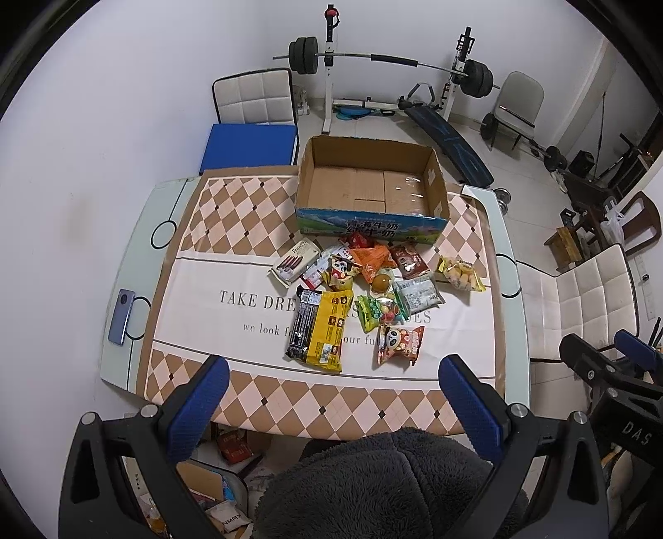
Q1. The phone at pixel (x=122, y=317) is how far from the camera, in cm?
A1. 51.5 cm.

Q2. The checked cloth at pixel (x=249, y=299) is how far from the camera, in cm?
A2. 54.2 cm.

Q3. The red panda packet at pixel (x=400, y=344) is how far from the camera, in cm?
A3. 45.8 cm.

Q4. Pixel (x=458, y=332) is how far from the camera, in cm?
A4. 51.1 cm.

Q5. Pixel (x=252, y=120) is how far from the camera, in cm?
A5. 104.7 cm.

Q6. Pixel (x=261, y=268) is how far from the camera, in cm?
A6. 56.9 cm.

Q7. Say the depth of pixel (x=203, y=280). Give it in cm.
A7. 55.9 cm.

